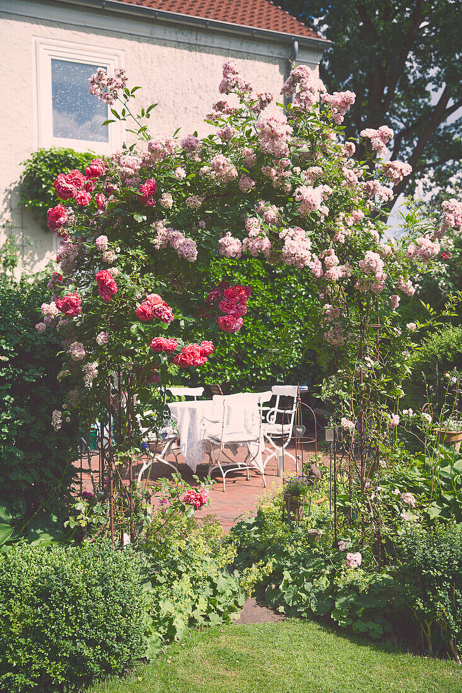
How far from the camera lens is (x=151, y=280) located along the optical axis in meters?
3.38

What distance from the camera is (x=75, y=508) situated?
381cm

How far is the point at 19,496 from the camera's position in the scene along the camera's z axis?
375 centimetres

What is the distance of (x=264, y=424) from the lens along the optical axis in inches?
277

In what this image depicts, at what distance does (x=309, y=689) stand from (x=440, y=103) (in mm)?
17161

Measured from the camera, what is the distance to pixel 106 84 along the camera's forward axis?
3527 mm

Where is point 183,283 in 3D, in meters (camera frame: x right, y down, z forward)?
(-0.31, -0.41, 3.69)

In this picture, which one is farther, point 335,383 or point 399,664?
point 335,383

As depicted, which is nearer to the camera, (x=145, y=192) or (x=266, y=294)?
(x=145, y=192)

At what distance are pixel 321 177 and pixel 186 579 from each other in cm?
268

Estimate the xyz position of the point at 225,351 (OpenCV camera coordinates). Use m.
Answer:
(-0.08, 0.09, 9.44)

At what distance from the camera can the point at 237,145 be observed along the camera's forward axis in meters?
3.57

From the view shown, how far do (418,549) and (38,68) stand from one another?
8.64 m

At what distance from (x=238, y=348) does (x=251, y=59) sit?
5.30 m

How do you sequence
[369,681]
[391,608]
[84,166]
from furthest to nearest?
[84,166], [391,608], [369,681]

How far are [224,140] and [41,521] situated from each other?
275 centimetres

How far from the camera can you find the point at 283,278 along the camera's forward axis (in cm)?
991

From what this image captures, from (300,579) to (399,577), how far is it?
74 centimetres

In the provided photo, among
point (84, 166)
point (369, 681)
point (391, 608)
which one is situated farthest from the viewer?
point (84, 166)

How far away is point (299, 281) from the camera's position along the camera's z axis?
32.8 feet

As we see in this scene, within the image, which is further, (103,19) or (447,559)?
(103,19)

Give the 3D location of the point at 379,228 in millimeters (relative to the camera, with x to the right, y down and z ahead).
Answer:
(1004, -801, 3816)

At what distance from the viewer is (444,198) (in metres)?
16.4
